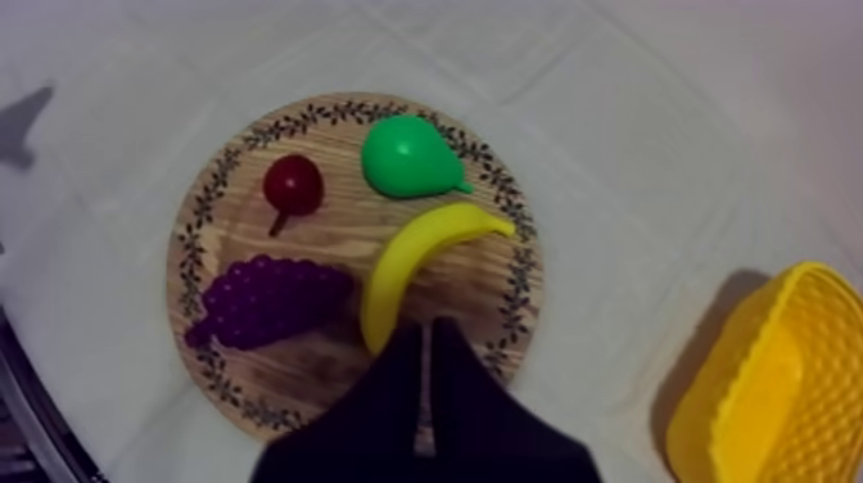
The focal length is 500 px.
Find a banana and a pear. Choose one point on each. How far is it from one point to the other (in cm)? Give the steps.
Banana: pixel (418, 257), depth ≈ 36.1 cm
Pear: pixel (410, 158), depth ≈ 36.2 cm
Difference in the image plane ≈ 7.3 cm
Depth difference = 36.2 - 36.1 = 0.1 cm
Total distance = sqrt(difference in the image plane^2 + depth difference^2) = sqrt(7.3^2 + 0.1^2) = 7.3 cm
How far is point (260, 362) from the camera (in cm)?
35.5
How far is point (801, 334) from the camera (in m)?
0.403
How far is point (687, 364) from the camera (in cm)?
40.1
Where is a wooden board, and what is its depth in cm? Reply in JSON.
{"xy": [189, 257], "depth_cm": 36.8}
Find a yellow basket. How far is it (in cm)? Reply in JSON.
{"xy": [771, 387], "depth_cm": 40.1}
